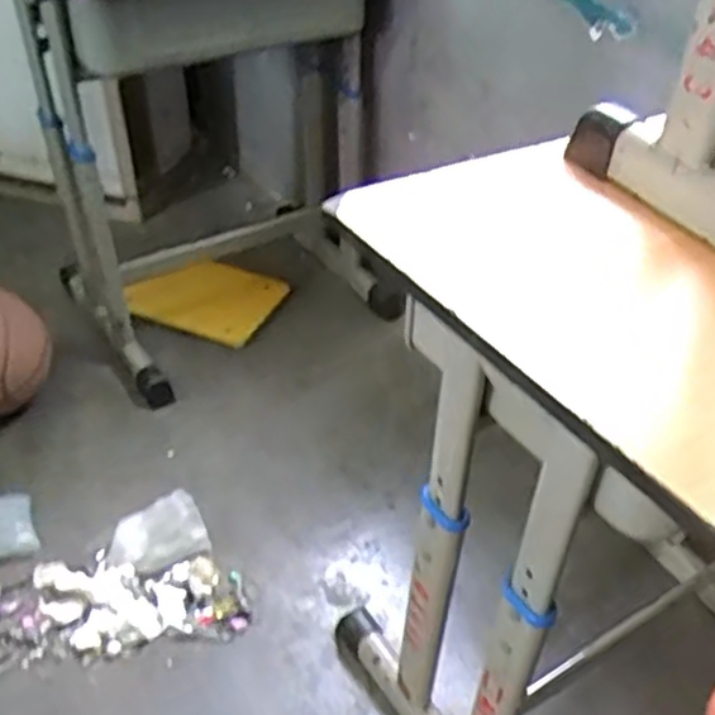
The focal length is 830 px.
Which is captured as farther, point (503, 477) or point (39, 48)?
point (39, 48)

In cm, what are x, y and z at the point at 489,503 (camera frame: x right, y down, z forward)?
(20.6, 22.9, 127.1)

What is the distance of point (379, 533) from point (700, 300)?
0.778m

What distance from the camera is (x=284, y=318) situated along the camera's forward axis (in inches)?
69.05

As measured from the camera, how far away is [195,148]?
2.180 metres

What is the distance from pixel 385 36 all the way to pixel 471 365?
0.948 metres

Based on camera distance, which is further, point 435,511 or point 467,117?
point 467,117

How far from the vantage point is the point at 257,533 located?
4.823ft

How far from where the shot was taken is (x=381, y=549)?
1.332 meters

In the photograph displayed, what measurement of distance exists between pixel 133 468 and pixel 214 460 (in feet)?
0.462

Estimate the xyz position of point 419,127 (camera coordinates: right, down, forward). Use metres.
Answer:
(0.122, -0.427, 1.638)

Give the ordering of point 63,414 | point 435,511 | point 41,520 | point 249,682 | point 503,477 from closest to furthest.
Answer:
point 435,511, point 249,682, point 503,477, point 41,520, point 63,414

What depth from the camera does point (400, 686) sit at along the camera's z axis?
1.082 meters

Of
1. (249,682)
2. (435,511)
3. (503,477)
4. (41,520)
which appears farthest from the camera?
(41,520)

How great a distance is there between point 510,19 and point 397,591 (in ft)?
2.980

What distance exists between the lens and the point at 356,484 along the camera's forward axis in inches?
58.64

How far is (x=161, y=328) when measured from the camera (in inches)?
69.16

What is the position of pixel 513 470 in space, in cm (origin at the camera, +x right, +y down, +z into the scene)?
(24.4, 17.8, 127.5)

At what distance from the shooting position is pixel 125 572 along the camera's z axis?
1283 millimetres

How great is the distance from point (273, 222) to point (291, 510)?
1.971 feet

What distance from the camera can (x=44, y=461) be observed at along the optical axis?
1.523m

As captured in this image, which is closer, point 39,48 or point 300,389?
point 39,48

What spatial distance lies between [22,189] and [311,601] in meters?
1.447
